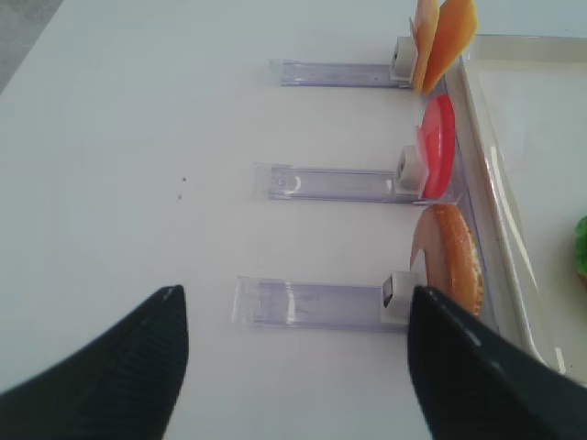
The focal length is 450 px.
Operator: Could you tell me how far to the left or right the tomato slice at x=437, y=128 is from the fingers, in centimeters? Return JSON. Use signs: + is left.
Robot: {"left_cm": -10.7}
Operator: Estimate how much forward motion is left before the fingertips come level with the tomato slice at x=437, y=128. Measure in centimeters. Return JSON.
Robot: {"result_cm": 22.8}
